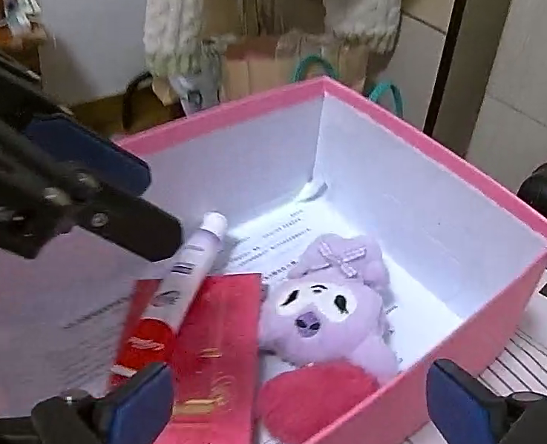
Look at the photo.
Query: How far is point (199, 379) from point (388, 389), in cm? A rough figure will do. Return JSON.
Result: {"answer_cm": 14}
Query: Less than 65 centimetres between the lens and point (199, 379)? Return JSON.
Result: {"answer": true}
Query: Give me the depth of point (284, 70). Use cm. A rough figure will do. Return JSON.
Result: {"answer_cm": 113}
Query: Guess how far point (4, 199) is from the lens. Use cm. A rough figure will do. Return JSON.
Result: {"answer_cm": 13}
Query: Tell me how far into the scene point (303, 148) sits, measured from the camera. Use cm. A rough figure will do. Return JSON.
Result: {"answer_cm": 42}
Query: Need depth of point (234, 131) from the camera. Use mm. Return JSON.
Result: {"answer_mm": 360}
